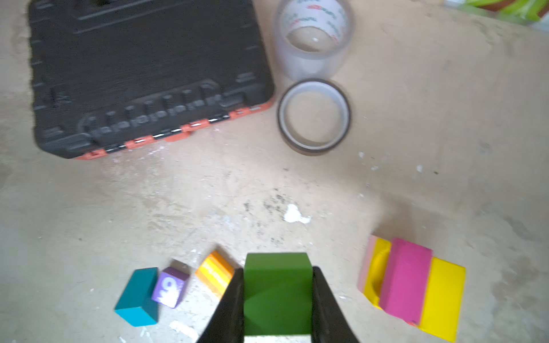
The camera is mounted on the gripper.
Query: Before the grasp: does the purple wooden cube fit within a 67mm grip aperture? Answer yes or no.
Result: Yes
Query: Estimate, in the real 3D scene, the distance from the purple wooden cube seen at 170,286 to the green block seen at 136,307. Give it in millimeters. A rough figure will do.
Result: 34
Query: i need the depth for the purple wooden cube
Give it in millimeters. A rough figure will do.
Result: 215
